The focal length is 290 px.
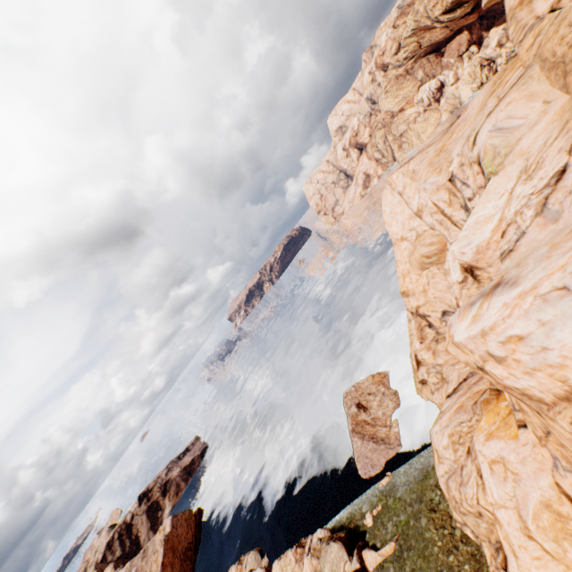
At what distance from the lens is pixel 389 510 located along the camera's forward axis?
88.1ft

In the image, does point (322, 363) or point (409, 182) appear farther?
point (322, 363)

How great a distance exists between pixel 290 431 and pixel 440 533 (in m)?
36.3

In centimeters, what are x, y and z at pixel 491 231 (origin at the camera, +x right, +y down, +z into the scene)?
(955, -252, 1331)

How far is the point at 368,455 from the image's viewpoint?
34.1m

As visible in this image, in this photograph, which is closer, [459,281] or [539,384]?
[539,384]

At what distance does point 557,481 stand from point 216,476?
78156mm

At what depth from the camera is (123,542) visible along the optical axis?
79.1 metres

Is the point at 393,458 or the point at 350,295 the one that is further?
the point at 350,295

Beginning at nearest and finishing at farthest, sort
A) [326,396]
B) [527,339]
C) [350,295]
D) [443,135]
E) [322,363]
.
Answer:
[527,339]
[443,135]
[326,396]
[322,363]
[350,295]

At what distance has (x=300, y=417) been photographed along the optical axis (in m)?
54.8

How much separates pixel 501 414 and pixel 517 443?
2.43m

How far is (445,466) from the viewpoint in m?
21.1

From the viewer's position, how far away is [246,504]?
5116cm

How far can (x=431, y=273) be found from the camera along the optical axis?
30.7 meters

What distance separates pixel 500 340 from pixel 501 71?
2084 cm

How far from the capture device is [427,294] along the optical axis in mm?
32625

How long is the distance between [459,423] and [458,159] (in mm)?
18354

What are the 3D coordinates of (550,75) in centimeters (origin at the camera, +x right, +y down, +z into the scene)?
(1196, -950, 1291)

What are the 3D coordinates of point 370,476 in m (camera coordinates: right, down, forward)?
(9.69, 21.89, 32.81)

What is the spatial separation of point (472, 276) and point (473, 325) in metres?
7.11

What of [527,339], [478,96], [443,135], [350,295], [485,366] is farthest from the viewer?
[350,295]

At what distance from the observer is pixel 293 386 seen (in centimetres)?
6675
